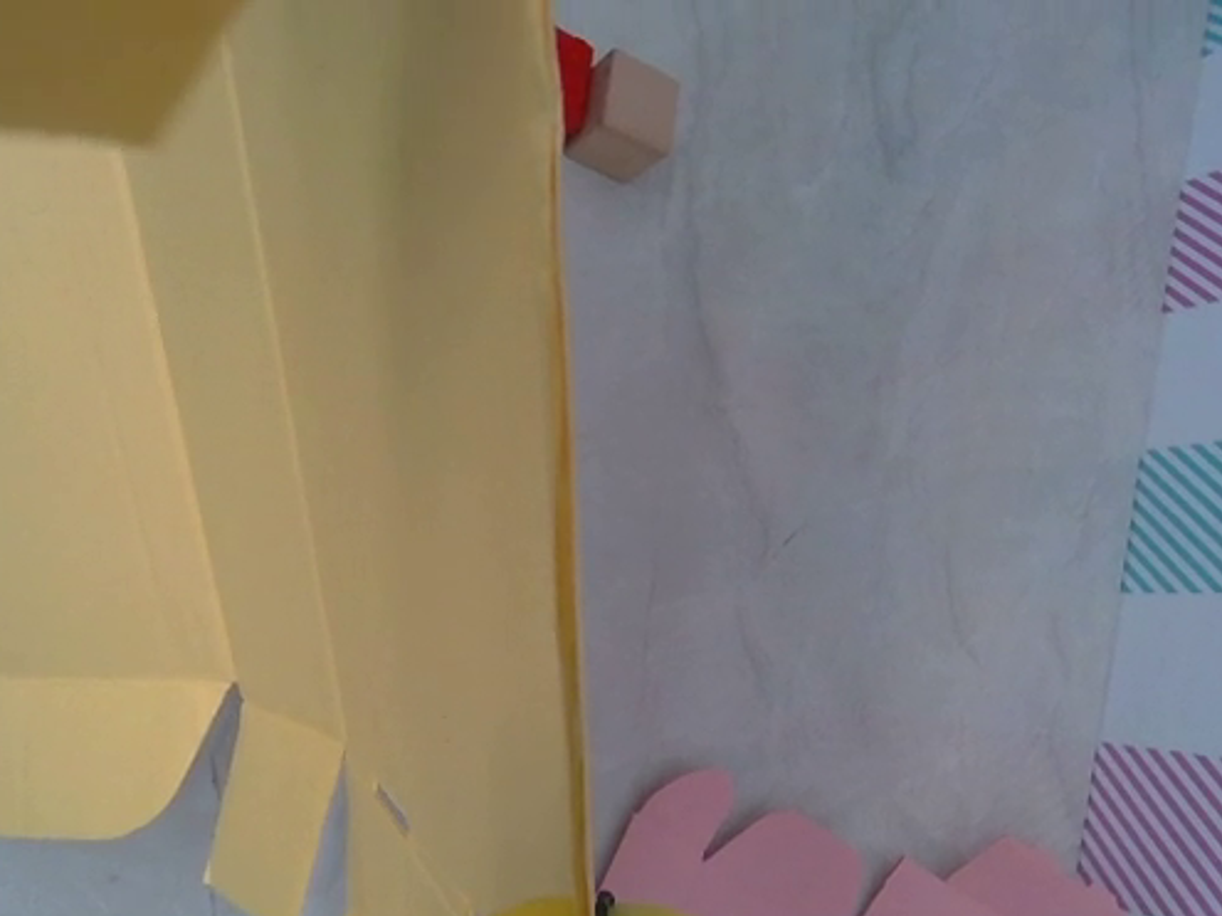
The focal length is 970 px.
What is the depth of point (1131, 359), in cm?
56.5
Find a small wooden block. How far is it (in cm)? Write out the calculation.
Position in the image: (630, 124)
Opposite edges: (590, 105), (673, 135)
Apparent span = sqrt((673 - 590)^2 + (135 - 105)^2) = 88 px
True span: about 3.3 cm
Distance from the camera = focal length * true span / apparent span = 970 * 3.3 / 88 = 36.4 cm
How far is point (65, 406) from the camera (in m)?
0.197
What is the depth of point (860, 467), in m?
0.451
